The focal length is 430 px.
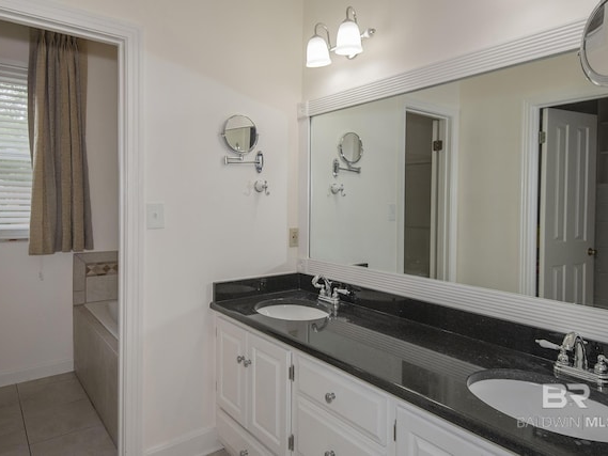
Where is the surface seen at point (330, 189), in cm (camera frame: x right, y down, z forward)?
(15, -21, 241)

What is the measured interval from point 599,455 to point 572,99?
1.06m

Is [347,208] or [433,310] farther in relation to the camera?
[347,208]

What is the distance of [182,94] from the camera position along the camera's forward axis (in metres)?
2.10

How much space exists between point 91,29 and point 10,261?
77.8 inches

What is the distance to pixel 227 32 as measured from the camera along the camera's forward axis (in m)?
2.24

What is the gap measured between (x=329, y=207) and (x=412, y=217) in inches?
22.6

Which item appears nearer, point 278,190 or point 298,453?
point 298,453

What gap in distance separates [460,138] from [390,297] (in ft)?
2.52

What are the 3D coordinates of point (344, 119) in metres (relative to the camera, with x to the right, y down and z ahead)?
(0.22, -0.58, 2.30)

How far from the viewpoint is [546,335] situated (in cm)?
143

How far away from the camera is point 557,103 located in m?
1.45

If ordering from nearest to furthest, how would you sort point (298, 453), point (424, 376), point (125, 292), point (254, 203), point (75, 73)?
point (424, 376) < point (298, 453) < point (125, 292) < point (254, 203) < point (75, 73)

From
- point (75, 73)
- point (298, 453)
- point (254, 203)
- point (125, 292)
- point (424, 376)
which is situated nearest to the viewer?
point (424, 376)

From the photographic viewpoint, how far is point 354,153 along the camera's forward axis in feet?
7.54

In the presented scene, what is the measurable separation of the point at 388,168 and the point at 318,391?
1.10 m

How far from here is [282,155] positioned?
2.48 m

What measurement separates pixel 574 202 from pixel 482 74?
588 millimetres

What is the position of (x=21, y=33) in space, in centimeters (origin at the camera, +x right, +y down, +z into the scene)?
(-195, -135, 303)

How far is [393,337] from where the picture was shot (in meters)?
1.65

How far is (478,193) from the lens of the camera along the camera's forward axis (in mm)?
1699

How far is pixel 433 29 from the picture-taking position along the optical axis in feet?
5.88

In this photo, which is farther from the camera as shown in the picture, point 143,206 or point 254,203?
point 254,203
